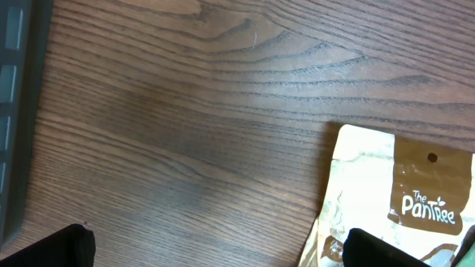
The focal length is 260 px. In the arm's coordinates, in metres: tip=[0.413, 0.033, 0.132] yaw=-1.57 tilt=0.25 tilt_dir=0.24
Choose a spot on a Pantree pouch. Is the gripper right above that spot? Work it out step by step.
Pantree pouch: pixel (399, 195)
Spot straight below the gripper: (224, 151)
Error right in the image ≈ 0.131 m
Error up in the image ≈ -0.022 m
Image right, in the arm's axes = (cos(yaw), sin(yaw)) = (cos(-1.57), sin(-1.57)) = (0.001, -1.000)
Image up, in the arm's axes = (-sin(yaw), cos(yaw)) = (1.000, 0.001)
Move = error right × image right + error up × image up = 0.131 × (0.001, -1.000) + (-0.022) × (1.000, 0.001) = (-0.022, -0.131) m
Goal = tip + move = (0.413, 0.033) + (-0.022, -0.131) = (0.391, -0.098) m
Length of the move = √((-0.022)² + (-0.131)²) = 0.133 m
Lined up (within 0.02 m)? 0.133 ≥ 0.02, so no
